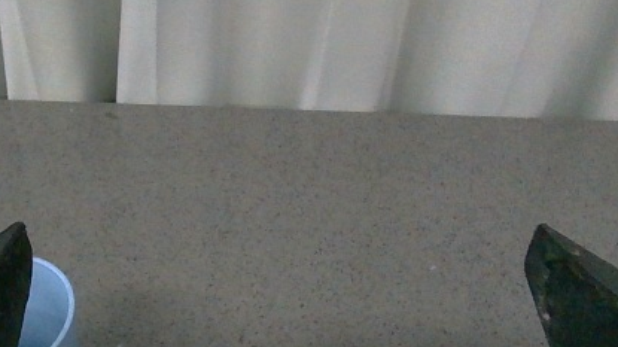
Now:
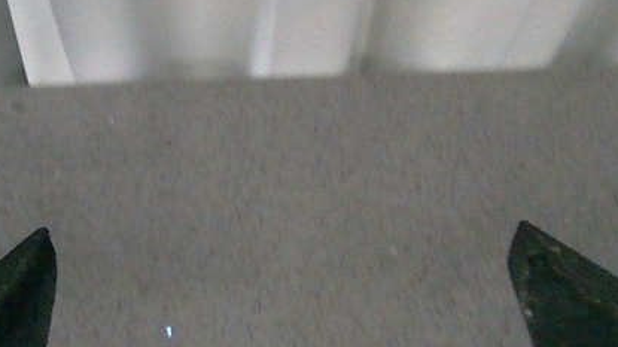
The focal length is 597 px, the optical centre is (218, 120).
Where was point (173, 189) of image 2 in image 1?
[241, 174]
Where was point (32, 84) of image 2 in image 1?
[119, 100]
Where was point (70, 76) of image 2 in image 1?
[154, 94]
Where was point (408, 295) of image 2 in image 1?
[441, 251]
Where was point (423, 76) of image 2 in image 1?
[439, 119]
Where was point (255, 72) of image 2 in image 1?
[302, 105]
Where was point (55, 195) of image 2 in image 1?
[143, 172]
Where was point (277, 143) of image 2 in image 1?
[324, 152]
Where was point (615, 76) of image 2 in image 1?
[596, 129]
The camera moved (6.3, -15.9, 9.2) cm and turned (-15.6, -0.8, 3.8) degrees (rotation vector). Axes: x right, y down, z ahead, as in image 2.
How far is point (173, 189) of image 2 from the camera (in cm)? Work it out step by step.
Same point in image 1: (241, 174)
Lens distortion: small
Without the rotation = (241, 174) rotated by (15.6, 0.8, -3.8) degrees = (248, 8)
Shift in y = 8 - 189 = -181 px
Pixels from centre = 8 - 120 = -112 px
Depth = (focal length * move down - pixels from centre * move ahead) / shift = (597 * (-15.9) - (-112) * 9.2) / (-181) = (-9492.3 - (-1030.4)) / (-181) = -8461.9 / (-181) = 46.8 cm
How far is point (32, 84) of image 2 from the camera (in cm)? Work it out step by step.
Same point in image 1: (119, 100)
Lens distortion: small
Without the rotation = (119, 100) rotated by (15.6, 0.8, -3.8) degrees = (116, -61)
Shift in y = -61 - 84 = -145 px
Pixels from centre = -61 - 120 = -181 px
Depth = (focal length * move down - pixels from centre * move ahead) / shift = (597 * (-15.9) - (-181) * 9.2) / (-145) = (-9492.3 - (-1665.2)) / (-145) = -7827.1 / (-145) = 54.0 cm
